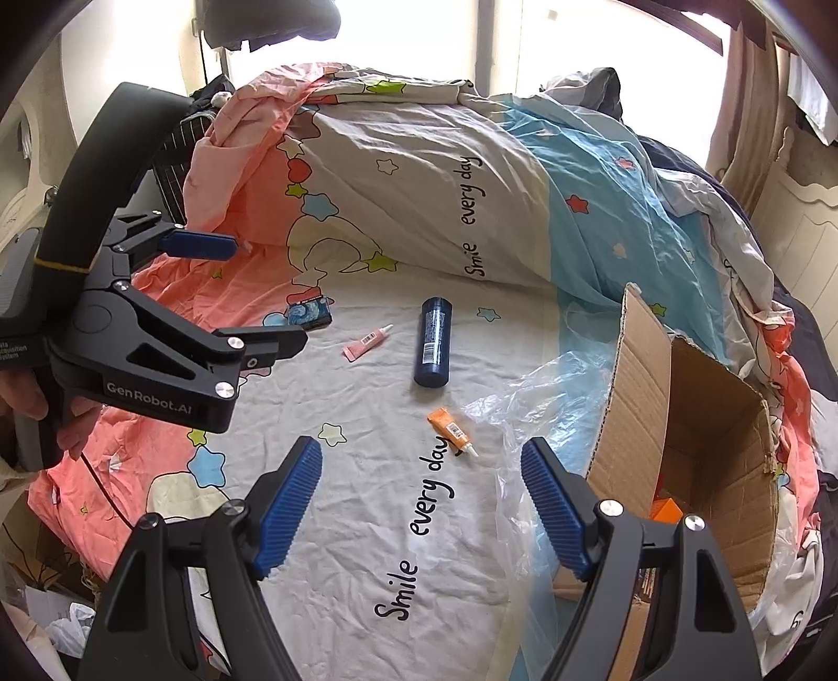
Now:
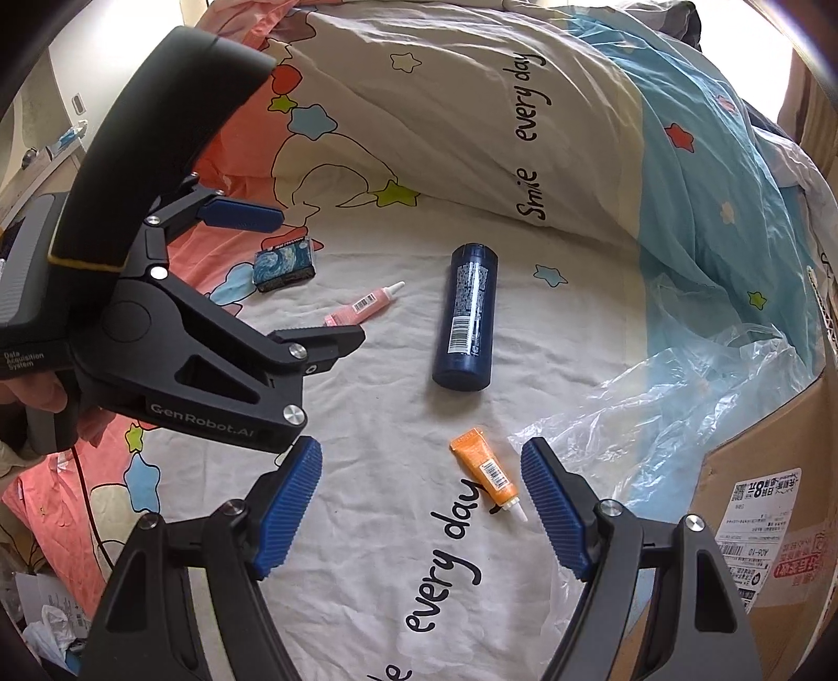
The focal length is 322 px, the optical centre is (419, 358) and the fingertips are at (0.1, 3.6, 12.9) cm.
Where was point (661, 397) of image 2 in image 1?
[563, 381]
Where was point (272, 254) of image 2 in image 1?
[300, 307]
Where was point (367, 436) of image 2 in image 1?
[377, 416]
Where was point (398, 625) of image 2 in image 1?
[405, 530]
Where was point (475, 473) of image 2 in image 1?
[444, 432]
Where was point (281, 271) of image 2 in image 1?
[309, 319]
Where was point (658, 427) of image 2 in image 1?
[565, 400]
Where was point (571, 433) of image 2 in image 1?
[499, 405]
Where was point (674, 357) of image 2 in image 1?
[575, 356]
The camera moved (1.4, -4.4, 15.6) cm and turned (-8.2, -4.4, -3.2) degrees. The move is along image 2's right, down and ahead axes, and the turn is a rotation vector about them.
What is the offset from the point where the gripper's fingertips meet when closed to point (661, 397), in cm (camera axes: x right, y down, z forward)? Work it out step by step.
Same point in image 1: (563, 381)
Lens distortion: too large to triangulate
Depth by eye ≈ 20.5 cm
Right of the camera ≈ 19.6 cm
Down from the camera ≈ 3.2 cm
From the fingertips = (right, down, depth) − fingertips = (19.6, 3.2, 20.5) − (0.1, 3.6, 12.9) = (19.5, -0.4, 7.6) cm
If I closed now, would that point be between the fingertips? no
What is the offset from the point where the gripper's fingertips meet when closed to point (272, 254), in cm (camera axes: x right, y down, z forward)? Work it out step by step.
Same point in image 1: (300, 307)
Lens distortion: too large to triangulate
Depth by eye ≈ 29.1 cm
Right of the camera ≈ -15.0 cm
Down from the camera ≈ -10.6 cm
From the fingertips = (right, down, depth) − fingertips = (-15.0, -10.6, 29.1) − (0.1, 3.6, 12.9) = (-15.1, -14.2, 16.2) cm
If I closed now, would that point be between the fingertips? no
